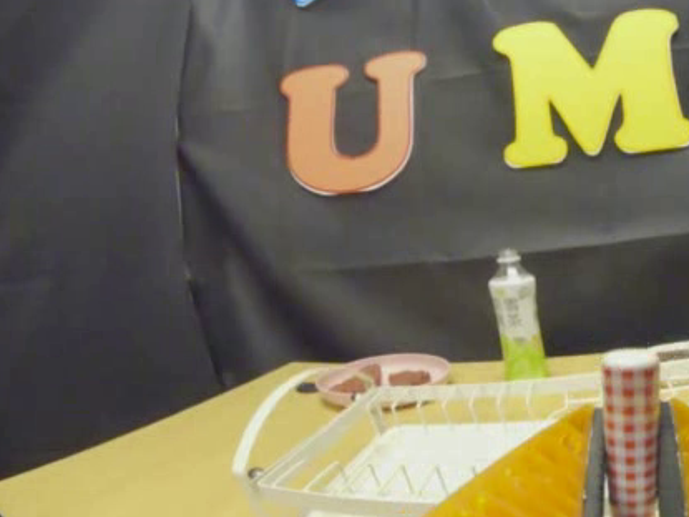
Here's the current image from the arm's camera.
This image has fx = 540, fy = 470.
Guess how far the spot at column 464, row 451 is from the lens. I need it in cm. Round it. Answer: 48 cm
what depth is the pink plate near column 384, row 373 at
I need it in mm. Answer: 833 mm
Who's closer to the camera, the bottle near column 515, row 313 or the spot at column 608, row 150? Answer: the bottle near column 515, row 313
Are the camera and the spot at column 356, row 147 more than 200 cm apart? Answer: no
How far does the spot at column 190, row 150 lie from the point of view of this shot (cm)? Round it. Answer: 122 cm
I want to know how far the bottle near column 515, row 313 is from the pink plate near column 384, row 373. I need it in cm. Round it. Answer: 27 cm
